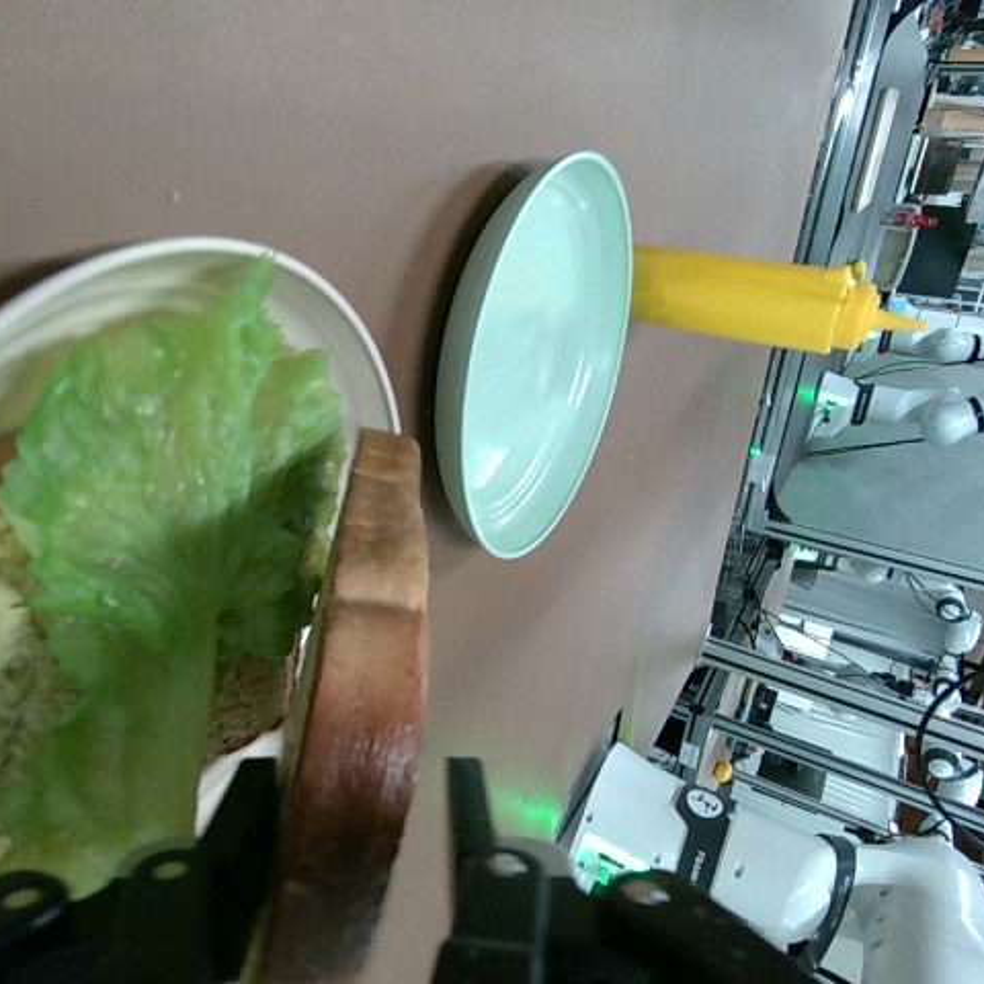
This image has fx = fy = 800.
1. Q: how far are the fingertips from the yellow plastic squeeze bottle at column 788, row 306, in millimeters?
418mm
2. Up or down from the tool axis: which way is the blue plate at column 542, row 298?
Up
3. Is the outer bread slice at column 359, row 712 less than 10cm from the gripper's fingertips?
Yes
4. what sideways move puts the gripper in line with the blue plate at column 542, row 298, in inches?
3.1in right
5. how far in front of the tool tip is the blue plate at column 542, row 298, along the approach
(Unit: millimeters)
270mm
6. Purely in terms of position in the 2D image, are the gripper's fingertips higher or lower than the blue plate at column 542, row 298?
Lower
